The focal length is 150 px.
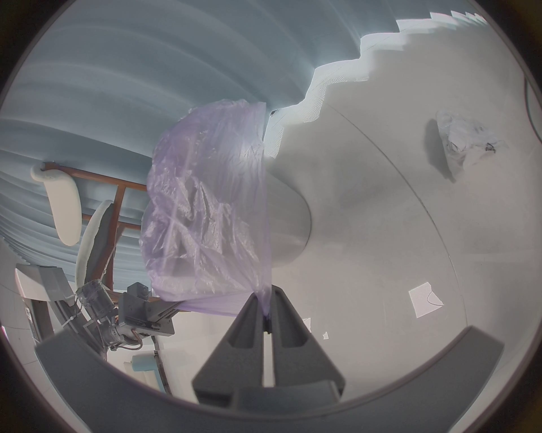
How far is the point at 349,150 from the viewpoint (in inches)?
9.89

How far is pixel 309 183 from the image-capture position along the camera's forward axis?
305 millimetres

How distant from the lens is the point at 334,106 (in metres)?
0.284

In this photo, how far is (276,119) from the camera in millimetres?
419

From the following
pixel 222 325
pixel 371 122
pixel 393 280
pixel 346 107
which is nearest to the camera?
pixel 393 280

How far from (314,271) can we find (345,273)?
59 mm

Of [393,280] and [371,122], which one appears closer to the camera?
[393,280]

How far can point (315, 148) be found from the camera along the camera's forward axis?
12.13 inches

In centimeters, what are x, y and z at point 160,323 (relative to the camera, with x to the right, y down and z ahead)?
(-17.2, 16.6, 16.4)

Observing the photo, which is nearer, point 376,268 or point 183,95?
point 376,268

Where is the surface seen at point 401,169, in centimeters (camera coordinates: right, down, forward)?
(21.0, -7.8, 17.9)

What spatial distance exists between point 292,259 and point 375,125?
31.3cm

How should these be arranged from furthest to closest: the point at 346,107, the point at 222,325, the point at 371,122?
the point at 222,325, the point at 346,107, the point at 371,122

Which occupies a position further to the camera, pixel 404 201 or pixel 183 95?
pixel 183 95

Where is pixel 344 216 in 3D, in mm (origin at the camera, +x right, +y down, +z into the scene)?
(130, -1, 239)

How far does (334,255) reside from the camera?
0.237 m

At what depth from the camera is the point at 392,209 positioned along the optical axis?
18.4 cm

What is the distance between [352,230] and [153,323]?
34.9cm

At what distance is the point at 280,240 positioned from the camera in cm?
22.9

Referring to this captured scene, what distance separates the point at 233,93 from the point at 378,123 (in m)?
0.353

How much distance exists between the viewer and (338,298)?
21.2 centimetres

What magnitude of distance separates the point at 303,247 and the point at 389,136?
265mm

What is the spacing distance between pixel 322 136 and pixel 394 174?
0.180 m
